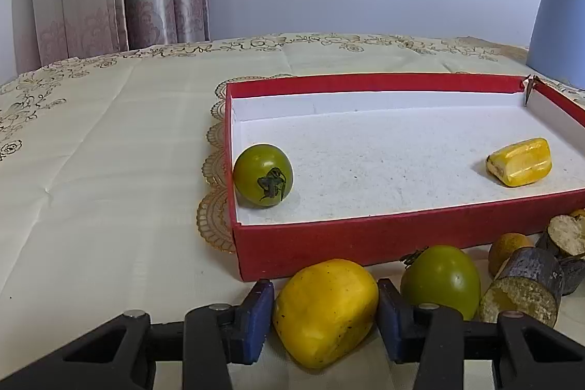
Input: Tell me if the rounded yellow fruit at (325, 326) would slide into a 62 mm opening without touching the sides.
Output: Yes
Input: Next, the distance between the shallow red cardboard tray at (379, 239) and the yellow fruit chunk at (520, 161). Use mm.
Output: That's roughly 141 mm.
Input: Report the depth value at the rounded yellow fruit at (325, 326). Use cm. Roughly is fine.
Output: Close to 13 cm.
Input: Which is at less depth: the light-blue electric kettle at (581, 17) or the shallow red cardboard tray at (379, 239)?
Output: The shallow red cardboard tray.
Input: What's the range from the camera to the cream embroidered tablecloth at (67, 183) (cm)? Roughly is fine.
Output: Close to 24 cm.
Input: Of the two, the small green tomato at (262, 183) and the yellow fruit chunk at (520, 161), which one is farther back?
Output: The more distant is the yellow fruit chunk.
